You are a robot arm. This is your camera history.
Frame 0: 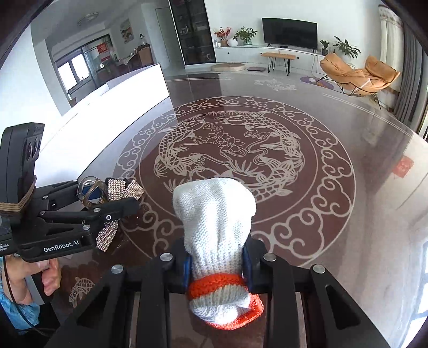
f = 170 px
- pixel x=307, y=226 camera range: 109 mm
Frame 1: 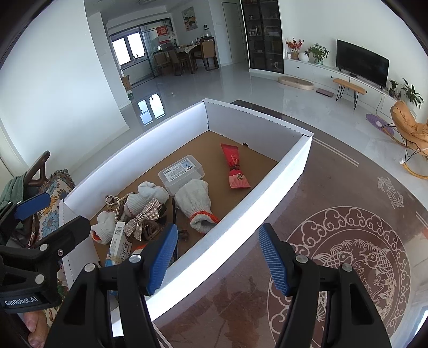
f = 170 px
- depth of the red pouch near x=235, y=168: 299 mm
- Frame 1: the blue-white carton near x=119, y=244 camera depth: 209 mm
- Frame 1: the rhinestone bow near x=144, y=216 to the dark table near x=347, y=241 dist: 330 mm
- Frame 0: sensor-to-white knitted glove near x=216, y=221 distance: 93 mm
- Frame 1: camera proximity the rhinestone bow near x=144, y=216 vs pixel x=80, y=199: the rhinestone bow near x=144, y=216
